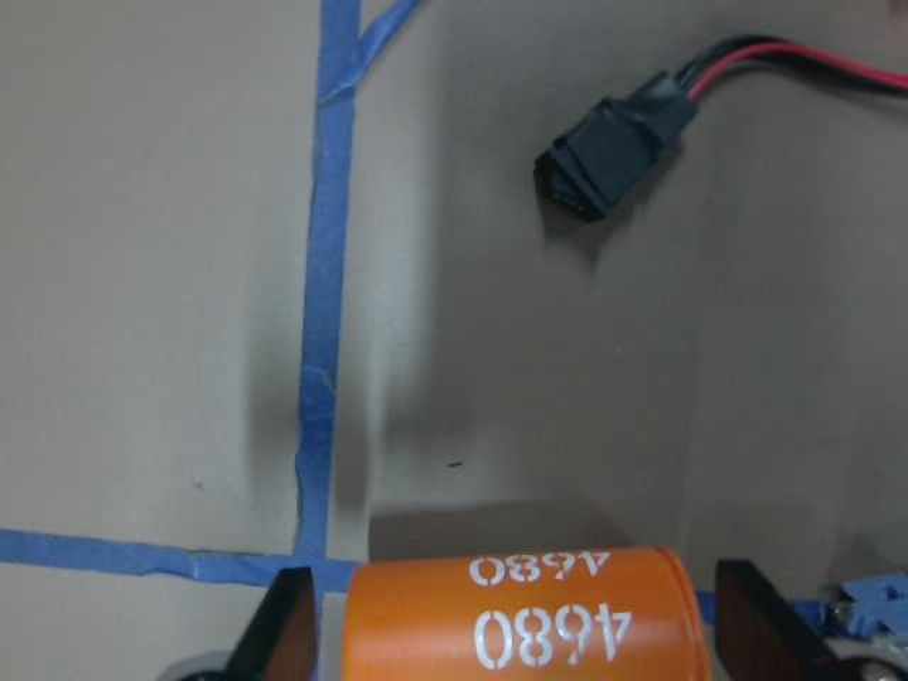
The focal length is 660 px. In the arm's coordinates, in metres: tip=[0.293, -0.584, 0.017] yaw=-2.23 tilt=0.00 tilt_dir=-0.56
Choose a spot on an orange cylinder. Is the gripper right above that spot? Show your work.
Orange cylinder: pixel (518, 596)
Spot straight below the gripper: (509, 579)
Gap right in the picture ≈ 0.002 m
Gap up in the picture ≈ 0.000 m
Picture right, in the arm's axes = (cos(yaw), sin(yaw)) = (cos(-2.23), sin(-2.23)) = (-0.612, -0.790)
Picture up, in the arm's axes = (-sin(yaw), cos(yaw)) = (0.790, -0.612)
Move = gap right × picture right + gap up × picture up = 0.002 × (-0.612, -0.790) + 0.000 × (0.790, -0.612) = (-0.001, -0.002) m
Target = tip + move = (0.293, -0.584) + (-0.001, -0.002) = (0.292, -0.586) m
Length of the move = √((-0.001)² + (-0.002)²) = 0.002 m
Lined up (within 0.02 m)? 0.002 < 0.02, so yes
